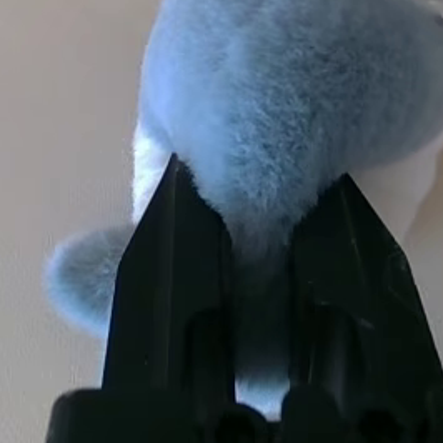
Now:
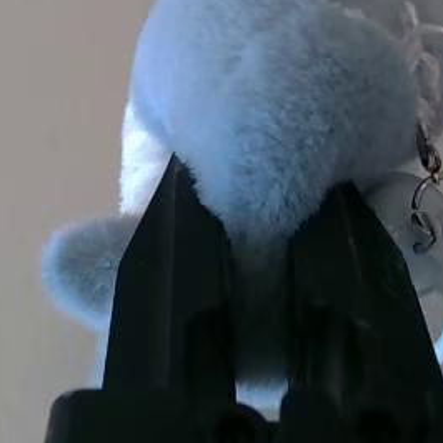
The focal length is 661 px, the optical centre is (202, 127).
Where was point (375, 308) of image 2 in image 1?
on the gripper
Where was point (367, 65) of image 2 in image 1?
moved
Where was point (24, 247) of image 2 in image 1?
out of view
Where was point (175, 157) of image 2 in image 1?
moved
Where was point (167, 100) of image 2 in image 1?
moved
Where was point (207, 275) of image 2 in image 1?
on the gripper
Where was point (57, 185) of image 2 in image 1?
out of view
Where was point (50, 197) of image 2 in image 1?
out of view
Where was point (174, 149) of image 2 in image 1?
moved
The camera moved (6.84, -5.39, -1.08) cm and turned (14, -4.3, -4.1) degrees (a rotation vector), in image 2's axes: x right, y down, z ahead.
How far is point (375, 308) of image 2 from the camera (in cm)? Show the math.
In image 1: it moves with the camera, so can't triangulate
Depth ~ 7.8 cm
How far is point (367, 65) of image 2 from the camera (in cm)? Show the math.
In image 1: it moved, so can't triangulate
Depth ~ 10.5 cm
